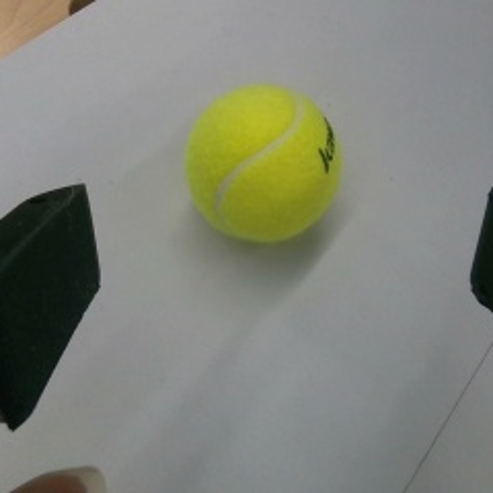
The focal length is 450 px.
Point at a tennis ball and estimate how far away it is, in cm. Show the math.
Location: (263, 153)
Edges: (264, 85), (264, 241)
Apparent size = 241 - 85 = 156 px
Actual size ≈ 6.1 cm
Distance from the camera = focal length * actual size / apparent size = 450 * 6.1 / 156 = 17.6 cm
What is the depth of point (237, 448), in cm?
17.4
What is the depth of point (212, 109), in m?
0.17
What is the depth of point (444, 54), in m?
0.28
